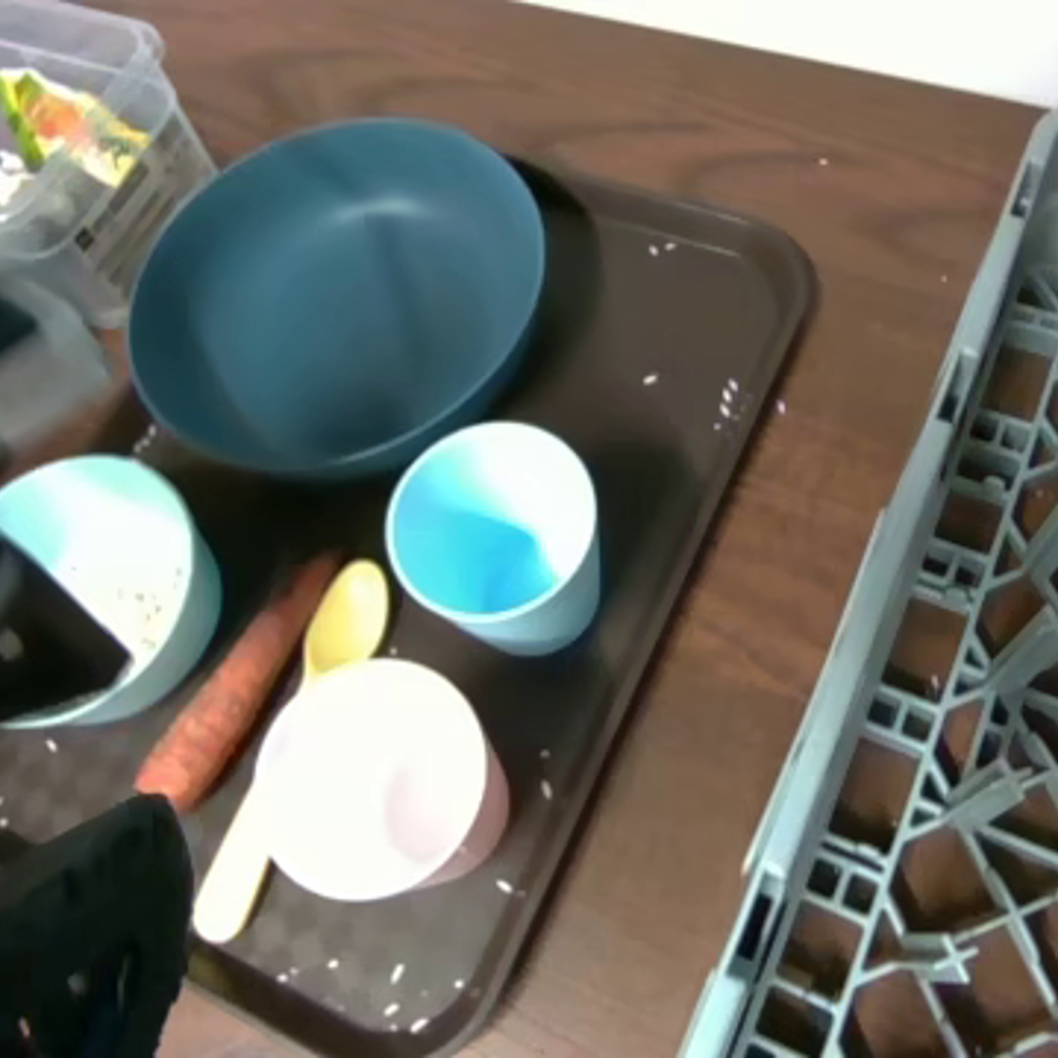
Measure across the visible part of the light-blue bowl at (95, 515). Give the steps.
Physical size ≈ 11.5 cm
Edges: (83, 456), (123, 715)
Size in the image = √((123 - 83)² + (715 - 456)²) = 262 px
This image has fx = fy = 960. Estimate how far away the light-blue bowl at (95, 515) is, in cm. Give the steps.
Depth = focal length × physical size / size in the image = 960 × 11.5 / 262 = 42.1 cm
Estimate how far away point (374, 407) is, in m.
0.466
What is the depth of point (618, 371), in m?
0.460
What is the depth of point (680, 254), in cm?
48.5
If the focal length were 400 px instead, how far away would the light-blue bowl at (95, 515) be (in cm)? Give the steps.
Depth = focal length × physical size / size in the image = 400 × 11.5 / 262 = 17.6 cm
